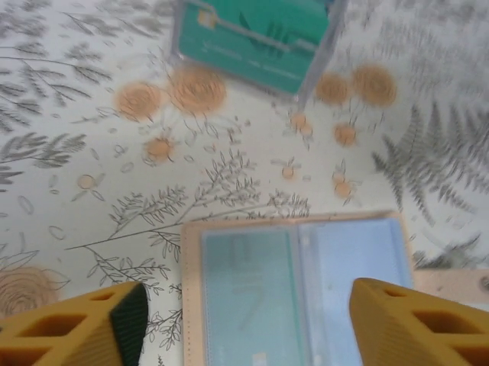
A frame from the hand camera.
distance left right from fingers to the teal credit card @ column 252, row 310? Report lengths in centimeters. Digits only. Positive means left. -0.4
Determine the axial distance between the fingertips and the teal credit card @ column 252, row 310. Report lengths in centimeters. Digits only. 6.3
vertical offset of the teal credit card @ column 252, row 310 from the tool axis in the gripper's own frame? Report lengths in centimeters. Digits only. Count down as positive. 7.7
